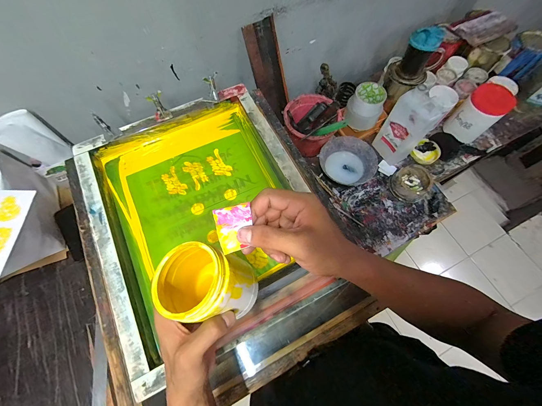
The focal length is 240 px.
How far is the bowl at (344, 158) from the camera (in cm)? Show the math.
Endpoints: (319, 161), (378, 161)
True span ≈ 17.2 cm
Span in pixels = 378 - 319 = 59 px
Depth = focal length · true span / span in pixels = 240 · 17.2 / 59 = 70.0 cm
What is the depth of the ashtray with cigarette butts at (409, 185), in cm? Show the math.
Endpoints: (389, 183), (433, 183)
True span ≈ 12.4 cm
Span in pixels = 433 - 389 = 44 px
Depth = focal length · true span / span in pixels = 240 · 12.4 / 44 = 67.6 cm
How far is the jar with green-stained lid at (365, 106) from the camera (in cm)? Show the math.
Endpoints: (378, 84), (352, 129)
True span ≈ 15.3 cm
Span in pixels = √((378 - 352)² + (129 - 84)²) = 52 px
Depth = focal length · true span / span in pixels = 240 · 15.3 / 52 = 70.6 cm
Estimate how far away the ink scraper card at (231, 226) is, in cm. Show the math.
Endpoints: (229, 206), (239, 250)
True span ≈ 4.5 cm
Span in pixels = √((239 - 229)² + (250 - 206)²) = 45 px
Depth = focal length · true span / span in pixels = 240 · 4.5 / 45 = 24.0 cm
